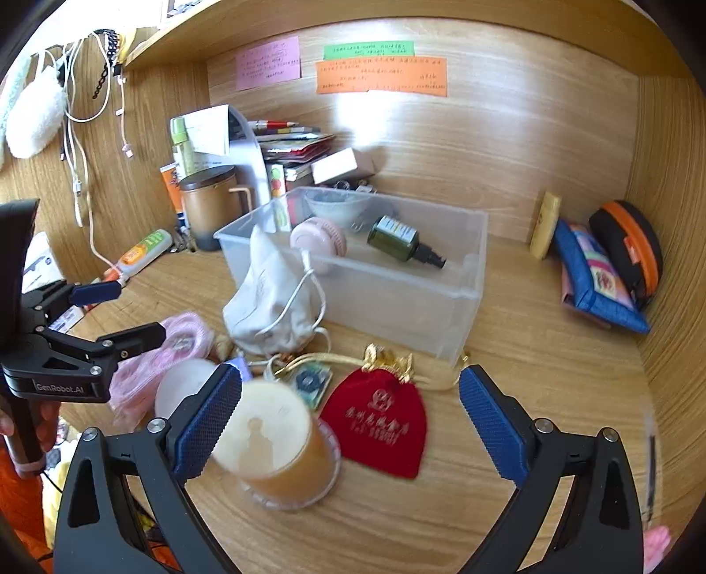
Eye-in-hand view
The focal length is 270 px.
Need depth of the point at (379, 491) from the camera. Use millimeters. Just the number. 136
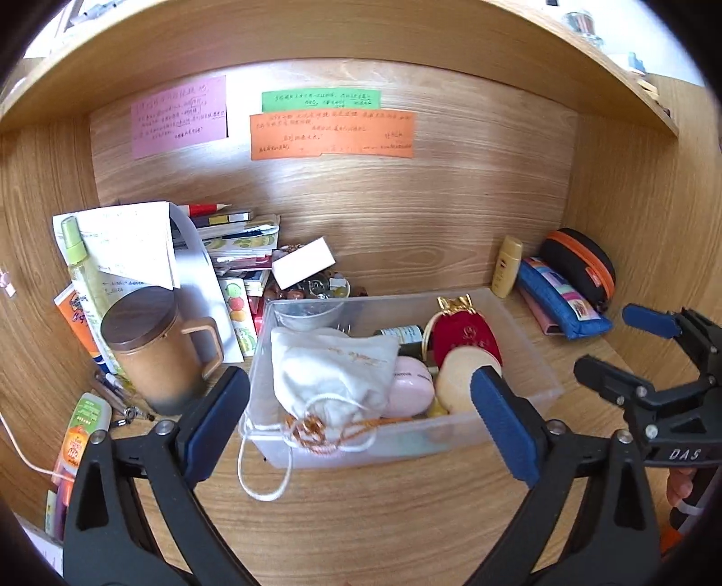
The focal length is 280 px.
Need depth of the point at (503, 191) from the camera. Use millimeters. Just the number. 376
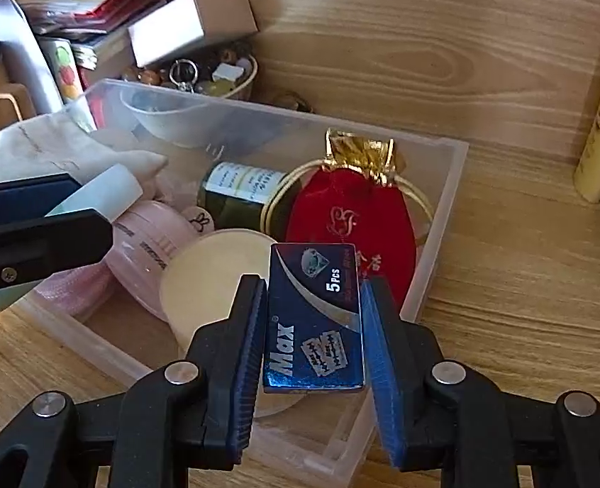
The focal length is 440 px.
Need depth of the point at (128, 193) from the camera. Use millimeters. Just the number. 148
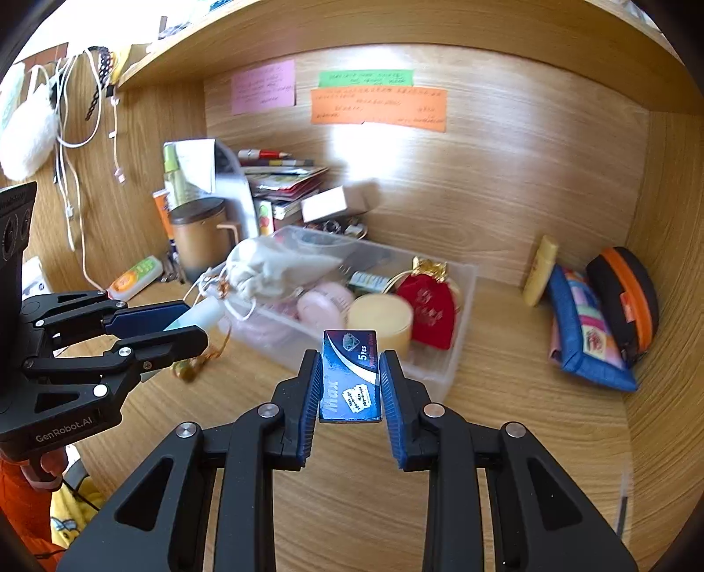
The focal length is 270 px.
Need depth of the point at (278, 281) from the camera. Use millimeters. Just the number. 228
